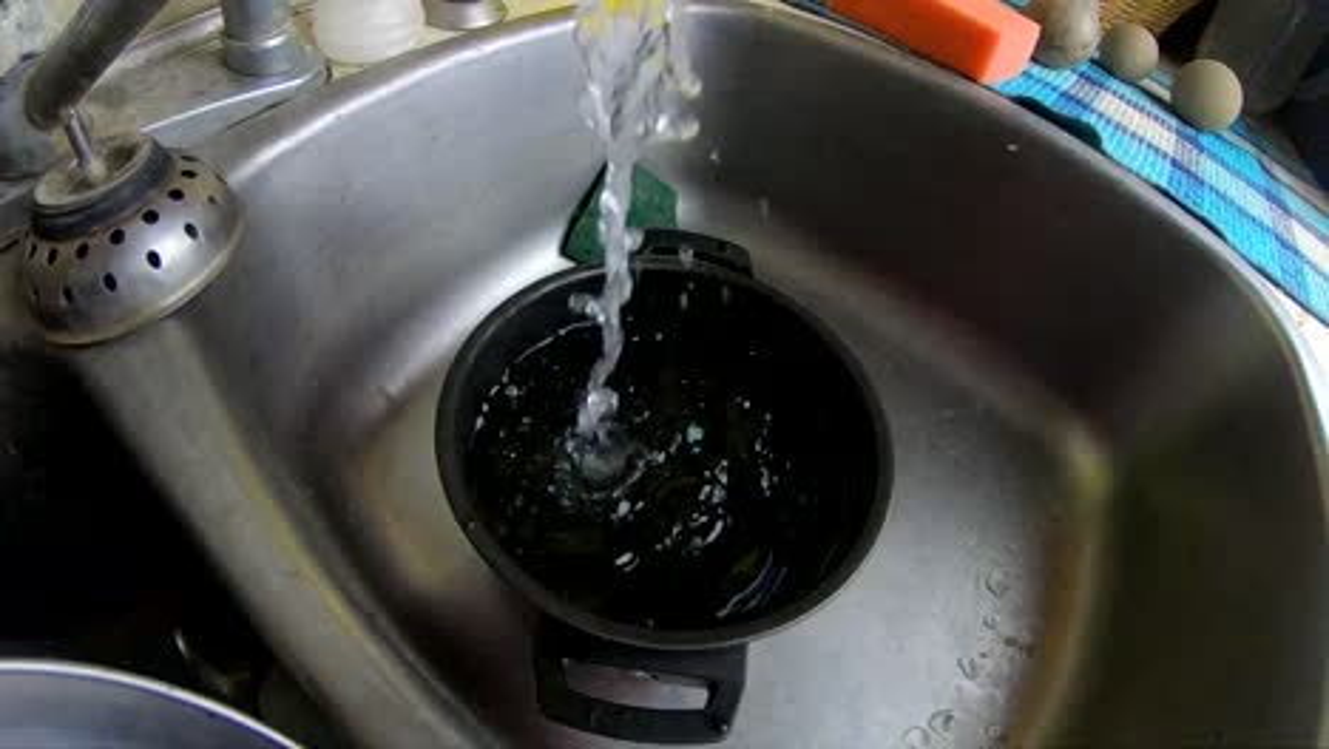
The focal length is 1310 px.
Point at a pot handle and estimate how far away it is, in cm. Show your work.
Location: (699, 248)
Edges: (643, 239), (751, 259)
Size in pixels = √((751 − 643)² + (259 − 239)²) = 110 px
Real size ≈ 5.5 cm
Distance from the camera = focal length × real size / size in pixels = 1310 × 5.5 / 110 = 65.5 cm
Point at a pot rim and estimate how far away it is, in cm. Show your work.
Location: (600, 622)
Edges: (435, 418), (878, 531)
Size in pixels = √((878 − 435)² + (531 − 418)²) = 457 px
Real size ≈ 18.2 cm
Distance from the camera = focal length × real size / size in pixels = 1310 × 18.2 / 457 = 52.2 cm
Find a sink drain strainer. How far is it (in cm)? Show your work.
Location: (126, 242)
Edges: (29, 302), (222, 182)
Size in pixels = √((222 − 29)² + (302 − 182)²) = 227 px
Real size ≈ 9.2 cm
Distance from the camera = focal length × real size / size in pixels = 1310 × 9.2 / 227 = 53.1 cm
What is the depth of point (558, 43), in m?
0.698
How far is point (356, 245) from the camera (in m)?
0.661
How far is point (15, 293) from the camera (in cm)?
54.7
